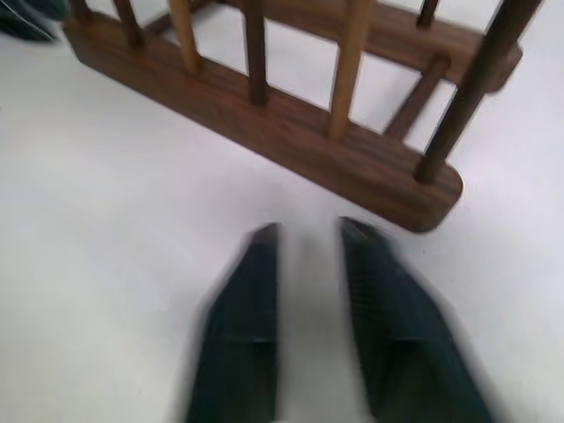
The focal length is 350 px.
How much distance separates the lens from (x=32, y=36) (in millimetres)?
216

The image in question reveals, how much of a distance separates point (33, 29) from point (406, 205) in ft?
0.797

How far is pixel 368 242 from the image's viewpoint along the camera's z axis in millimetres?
80

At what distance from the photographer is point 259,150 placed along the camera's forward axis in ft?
0.507

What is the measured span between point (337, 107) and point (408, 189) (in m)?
0.037

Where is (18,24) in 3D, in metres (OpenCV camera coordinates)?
(-0.160, -0.116, 0.213)

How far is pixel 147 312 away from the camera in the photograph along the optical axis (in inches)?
4.70

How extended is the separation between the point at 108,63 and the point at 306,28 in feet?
0.378

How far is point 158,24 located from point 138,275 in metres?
0.146

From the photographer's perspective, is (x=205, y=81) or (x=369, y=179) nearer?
(x=369, y=179)

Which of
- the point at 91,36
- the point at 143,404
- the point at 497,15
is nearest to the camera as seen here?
the point at 497,15

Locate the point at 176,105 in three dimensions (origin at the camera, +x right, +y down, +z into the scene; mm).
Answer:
(-50, -52, 171)

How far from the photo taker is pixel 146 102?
0.185 metres

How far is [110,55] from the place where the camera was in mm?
176

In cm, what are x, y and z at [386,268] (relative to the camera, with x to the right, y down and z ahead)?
(2.3, 1.2, 7.2)

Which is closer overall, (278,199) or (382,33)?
(278,199)

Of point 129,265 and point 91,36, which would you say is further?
point 91,36

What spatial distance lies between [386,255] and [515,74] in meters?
0.182

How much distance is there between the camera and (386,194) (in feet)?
0.406

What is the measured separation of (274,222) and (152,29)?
0.442ft

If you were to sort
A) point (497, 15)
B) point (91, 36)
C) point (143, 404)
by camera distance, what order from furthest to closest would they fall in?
point (91, 36) → point (143, 404) → point (497, 15)

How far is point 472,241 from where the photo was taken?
0.441 feet

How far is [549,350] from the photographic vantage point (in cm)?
11.3
